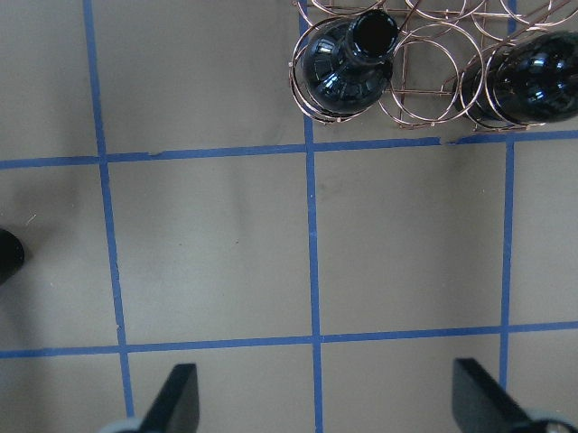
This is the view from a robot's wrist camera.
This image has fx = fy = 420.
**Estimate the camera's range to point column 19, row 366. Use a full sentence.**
The camera is separated from point column 19, row 366 by 52.9 cm.

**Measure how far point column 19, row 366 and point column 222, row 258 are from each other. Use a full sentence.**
Taking depth into account, point column 19, row 366 and point column 222, row 258 are 30.0 cm apart.

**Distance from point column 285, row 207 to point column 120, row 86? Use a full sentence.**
Measured in 3D, the distance from point column 120, row 86 to point column 285, row 207 is 23.5 cm.

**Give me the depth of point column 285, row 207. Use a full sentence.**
From the lens, point column 285, row 207 is about 50.0 cm away.

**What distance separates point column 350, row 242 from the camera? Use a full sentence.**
The range from the camera to point column 350, row 242 is 50.7 cm.

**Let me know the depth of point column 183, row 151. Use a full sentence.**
From the lens, point column 183, row 151 is about 48.9 cm away.

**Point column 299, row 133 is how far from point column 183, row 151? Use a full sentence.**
The distance separating point column 183, row 151 and point column 299, row 133 is roughly 13.7 cm.

